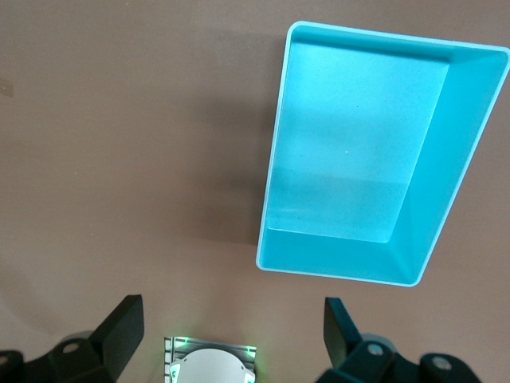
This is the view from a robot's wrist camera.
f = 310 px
how far left or right do the fingers have to go to be in line with the box near <462, 159>
Use a full sentence.

Relative to the jaws, the side-to-side position of the box near <462, 159> is 10.7 inches to the right.

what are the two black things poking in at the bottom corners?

Gripper fingers

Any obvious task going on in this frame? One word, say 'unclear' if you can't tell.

Unclear

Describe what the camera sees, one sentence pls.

An empty light blue plastic bin sits on a plain brown surface, with two black gripper fingers and a white rounded part at the bottom edge.

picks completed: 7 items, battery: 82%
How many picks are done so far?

7 items have been picked so far.

Which direction, up or down in its own view, must the hand go to point right at the box near <462, 159>? Use a full sentence.

Going by the hand-eye camera, the hand must shift toward the box near <462, 159> up.

Report the distance the box near <462, 159> lies ahead of the fingertips along the gripper's heading. Use a full sentence.

The approach depth from the fingertips to the box near <462, 159> is about 9.0 inches.

